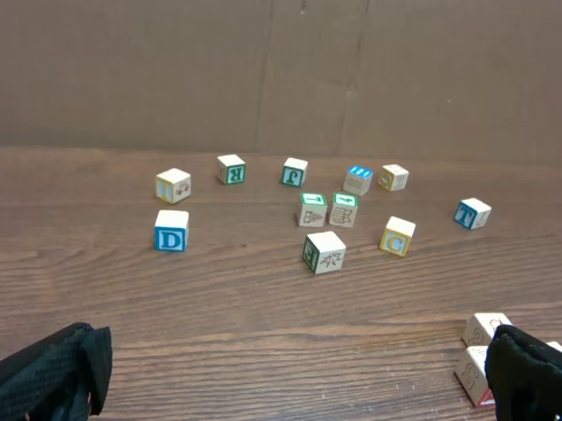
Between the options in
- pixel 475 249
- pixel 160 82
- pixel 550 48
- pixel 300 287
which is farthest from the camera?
pixel 550 48

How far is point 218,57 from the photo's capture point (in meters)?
0.554

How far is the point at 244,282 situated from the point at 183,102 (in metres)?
0.336

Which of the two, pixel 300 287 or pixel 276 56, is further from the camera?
pixel 276 56

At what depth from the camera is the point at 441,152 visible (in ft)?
2.388

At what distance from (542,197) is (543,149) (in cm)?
20.2

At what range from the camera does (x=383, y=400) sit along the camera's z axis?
271 millimetres

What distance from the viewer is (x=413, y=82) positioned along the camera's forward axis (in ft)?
2.106

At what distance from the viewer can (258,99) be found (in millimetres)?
597

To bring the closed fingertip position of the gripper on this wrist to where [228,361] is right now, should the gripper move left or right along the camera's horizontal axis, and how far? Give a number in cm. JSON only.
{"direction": "left", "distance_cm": 3.8}

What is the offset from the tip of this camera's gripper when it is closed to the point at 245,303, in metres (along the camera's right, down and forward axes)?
(-0.031, 0.048, 0.241)

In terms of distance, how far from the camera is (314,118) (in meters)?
0.634

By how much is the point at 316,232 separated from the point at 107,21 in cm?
39.2

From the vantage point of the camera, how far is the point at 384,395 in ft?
0.901

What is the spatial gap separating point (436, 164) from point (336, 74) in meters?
0.264

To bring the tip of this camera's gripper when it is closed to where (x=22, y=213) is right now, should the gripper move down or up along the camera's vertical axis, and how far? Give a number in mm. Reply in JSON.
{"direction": "up", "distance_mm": 31}

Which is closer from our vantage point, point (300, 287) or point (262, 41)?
point (300, 287)

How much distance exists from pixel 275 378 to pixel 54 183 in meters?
0.371

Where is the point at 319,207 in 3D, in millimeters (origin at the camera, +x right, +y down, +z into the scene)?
(45, -3, 448)

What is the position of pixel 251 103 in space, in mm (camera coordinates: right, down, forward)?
(-47, -168, 598)

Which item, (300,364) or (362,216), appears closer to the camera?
(300,364)

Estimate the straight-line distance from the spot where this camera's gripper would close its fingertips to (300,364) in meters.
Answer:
0.211

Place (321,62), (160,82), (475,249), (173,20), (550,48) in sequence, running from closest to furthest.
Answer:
(475,249), (173,20), (160,82), (321,62), (550,48)

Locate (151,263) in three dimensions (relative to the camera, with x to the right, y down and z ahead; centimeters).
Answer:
(-12.4, 5.1, 36.4)

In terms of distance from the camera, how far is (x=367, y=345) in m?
0.314

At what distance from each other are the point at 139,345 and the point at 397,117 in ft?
1.842

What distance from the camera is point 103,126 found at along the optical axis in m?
0.567
